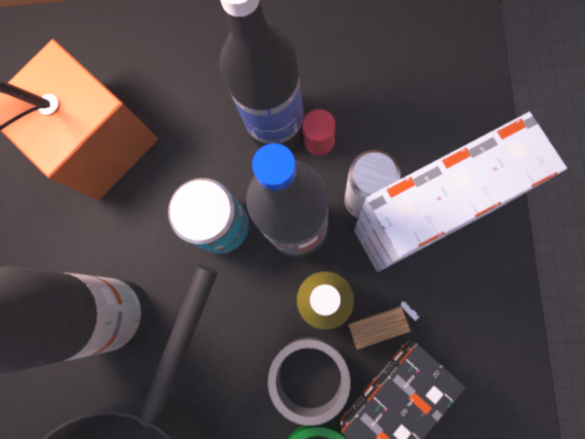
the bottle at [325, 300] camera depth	49.9 cm
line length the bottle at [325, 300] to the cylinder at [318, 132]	21.2 cm
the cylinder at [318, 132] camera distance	60.0 cm
